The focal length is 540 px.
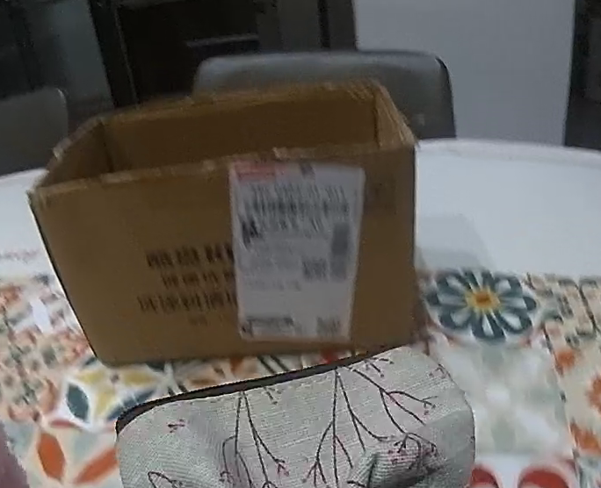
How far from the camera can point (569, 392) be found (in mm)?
319

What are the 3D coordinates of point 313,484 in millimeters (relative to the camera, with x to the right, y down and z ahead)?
(3, 55, 115)

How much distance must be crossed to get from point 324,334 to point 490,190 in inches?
11.96

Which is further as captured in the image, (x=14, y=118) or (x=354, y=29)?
(x=354, y=29)

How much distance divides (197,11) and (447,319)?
3314mm

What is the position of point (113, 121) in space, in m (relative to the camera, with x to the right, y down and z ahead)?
(-0.149, -0.106, 0.419)

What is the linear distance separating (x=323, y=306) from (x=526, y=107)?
1298 mm

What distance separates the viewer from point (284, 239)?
31.6cm

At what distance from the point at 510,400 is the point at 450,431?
226mm

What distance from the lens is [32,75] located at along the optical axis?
1665 millimetres

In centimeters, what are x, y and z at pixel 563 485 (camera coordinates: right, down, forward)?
(15.3, 12.9, 26.1)

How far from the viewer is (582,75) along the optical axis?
301.9 cm

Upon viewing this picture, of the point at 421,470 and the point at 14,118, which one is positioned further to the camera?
the point at 14,118

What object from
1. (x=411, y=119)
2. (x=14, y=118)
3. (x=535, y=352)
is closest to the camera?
(x=535, y=352)

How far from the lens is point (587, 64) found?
9.768ft

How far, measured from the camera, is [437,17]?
131.6cm

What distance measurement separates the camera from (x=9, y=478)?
0.129 metres

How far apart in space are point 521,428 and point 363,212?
0.162 metres

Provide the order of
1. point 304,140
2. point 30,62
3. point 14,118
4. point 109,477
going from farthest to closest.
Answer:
point 30,62 → point 14,118 → point 304,140 → point 109,477

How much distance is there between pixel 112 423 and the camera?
0.333 meters

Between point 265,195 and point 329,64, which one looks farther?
point 329,64

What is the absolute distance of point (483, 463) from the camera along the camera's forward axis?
0.922 ft

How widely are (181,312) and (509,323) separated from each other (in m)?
0.236
